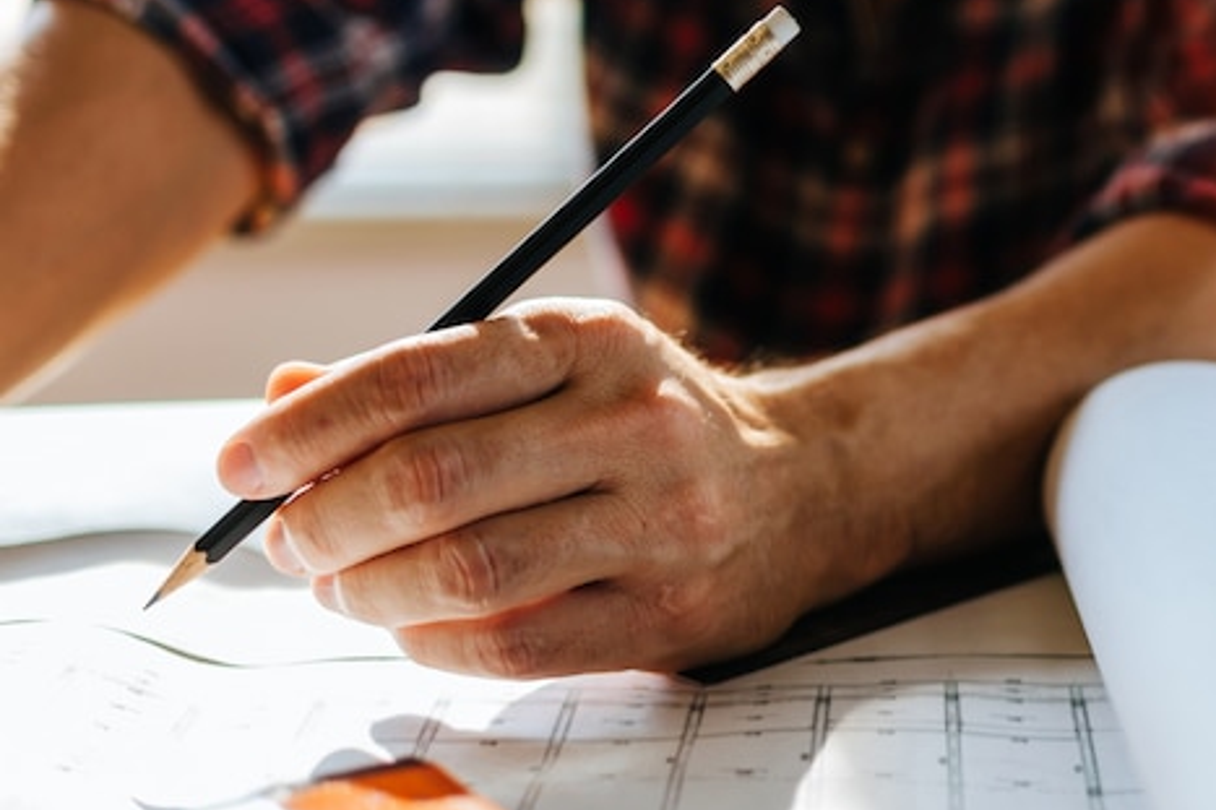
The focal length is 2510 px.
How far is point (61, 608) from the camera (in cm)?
54.2
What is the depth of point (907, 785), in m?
0.462
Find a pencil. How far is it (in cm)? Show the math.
Pixel: (542, 246)
Endpoints: (147, 605), (787, 16)
Size in the image = sqrt((787 - 147)^2 + (605 - 16)^2) = 870 px
Actual size ≈ 17.5 cm
Depth = focal length * actual size / size in the image = 2510 * 17.5 / 870 = 50.5 cm
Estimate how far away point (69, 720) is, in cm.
49.1
